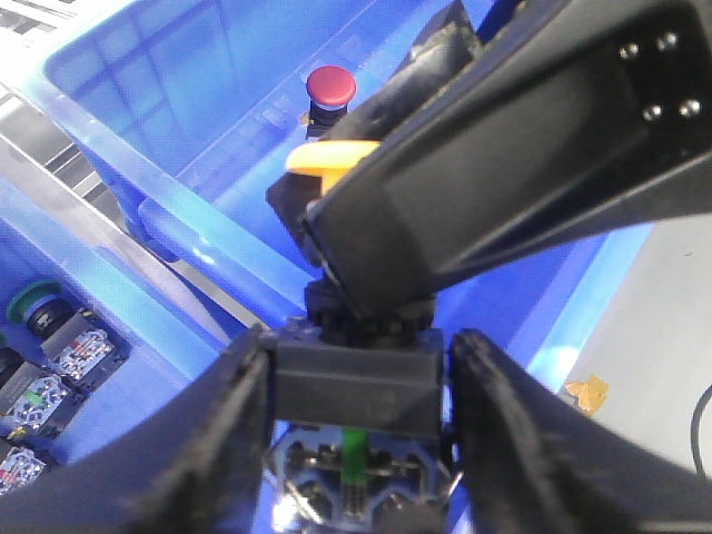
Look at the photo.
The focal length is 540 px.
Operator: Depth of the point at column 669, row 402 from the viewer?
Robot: approximately 44.6 in
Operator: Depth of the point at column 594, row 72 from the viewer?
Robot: approximately 3.4 in
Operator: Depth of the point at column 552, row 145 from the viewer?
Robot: approximately 3.5 in
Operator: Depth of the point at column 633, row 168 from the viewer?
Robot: approximately 3.6 in
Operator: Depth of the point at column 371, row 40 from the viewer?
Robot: approximately 21.2 in
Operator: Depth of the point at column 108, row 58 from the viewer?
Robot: approximately 13.2 in
